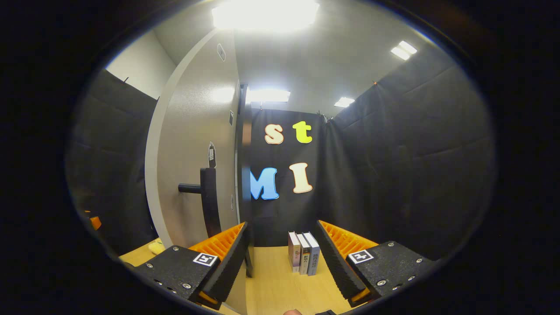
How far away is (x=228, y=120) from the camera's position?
1.090ft

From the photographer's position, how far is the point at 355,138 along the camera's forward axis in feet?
3.06

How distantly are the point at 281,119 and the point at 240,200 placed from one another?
3.658 ft

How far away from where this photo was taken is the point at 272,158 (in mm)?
1190

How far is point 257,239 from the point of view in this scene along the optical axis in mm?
937

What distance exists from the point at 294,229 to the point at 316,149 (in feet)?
2.69

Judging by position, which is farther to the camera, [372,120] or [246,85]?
[372,120]

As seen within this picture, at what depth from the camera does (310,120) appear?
141.8 cm

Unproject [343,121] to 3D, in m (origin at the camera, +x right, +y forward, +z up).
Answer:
(0.542, 1.086, 0.385)

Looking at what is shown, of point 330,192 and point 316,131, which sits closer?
point 330,192

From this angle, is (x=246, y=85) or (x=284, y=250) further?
(x=284, y=250)

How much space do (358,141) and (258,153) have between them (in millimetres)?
806

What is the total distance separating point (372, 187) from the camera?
28.55 inches

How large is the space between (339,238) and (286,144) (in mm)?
1188

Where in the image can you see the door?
(192, 153)

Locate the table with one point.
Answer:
[280,288]

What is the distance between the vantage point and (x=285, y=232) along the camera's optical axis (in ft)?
3.20

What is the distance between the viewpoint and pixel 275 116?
1.33 meters

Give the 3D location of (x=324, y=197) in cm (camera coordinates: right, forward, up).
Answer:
(36.2, 107.3, -34.7)
